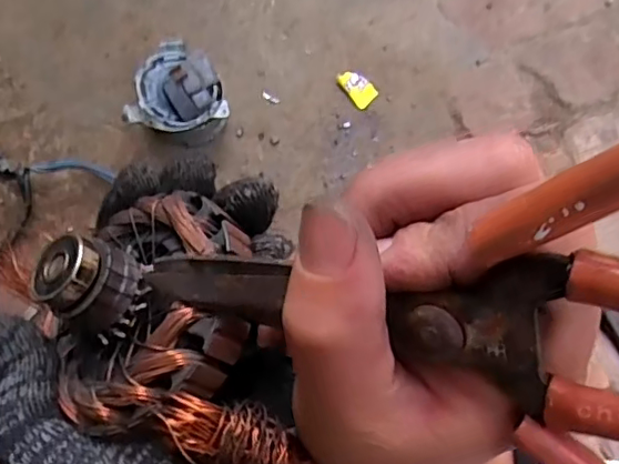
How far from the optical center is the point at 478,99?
0.854 m

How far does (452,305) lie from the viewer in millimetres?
134

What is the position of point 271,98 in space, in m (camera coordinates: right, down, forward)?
(-0.050, -0.175, 0.850)

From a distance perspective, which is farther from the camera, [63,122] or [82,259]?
[63,122]

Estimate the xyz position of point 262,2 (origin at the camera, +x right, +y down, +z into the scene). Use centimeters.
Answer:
(-6.5, -31.5, 89.0)

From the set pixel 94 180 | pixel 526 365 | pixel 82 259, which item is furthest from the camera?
pixel 94 180

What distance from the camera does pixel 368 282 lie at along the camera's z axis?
13.2 cm

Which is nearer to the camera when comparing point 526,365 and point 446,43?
point 526,365

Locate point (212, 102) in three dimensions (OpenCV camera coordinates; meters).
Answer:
(-0.118, -0.157, 0.788)

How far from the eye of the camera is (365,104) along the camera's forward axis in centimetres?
84.8

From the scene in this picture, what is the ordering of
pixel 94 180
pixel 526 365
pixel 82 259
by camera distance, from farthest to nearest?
pixel 94 180 > pixel 82 259 > pixel 526 365

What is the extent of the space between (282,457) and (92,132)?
0.739m

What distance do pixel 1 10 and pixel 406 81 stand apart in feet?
1.835

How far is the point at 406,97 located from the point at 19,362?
73.0cm

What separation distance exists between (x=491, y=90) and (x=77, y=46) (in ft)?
1.831

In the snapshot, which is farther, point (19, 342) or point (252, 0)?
point (252, 0)

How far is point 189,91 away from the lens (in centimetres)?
76.5

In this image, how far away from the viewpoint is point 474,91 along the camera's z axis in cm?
85.9

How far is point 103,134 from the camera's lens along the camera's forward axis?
835 millimetres

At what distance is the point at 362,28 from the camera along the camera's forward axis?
884mm

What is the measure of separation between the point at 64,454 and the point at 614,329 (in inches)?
28.48

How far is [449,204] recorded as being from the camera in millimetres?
139

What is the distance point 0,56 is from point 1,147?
0.137 metres
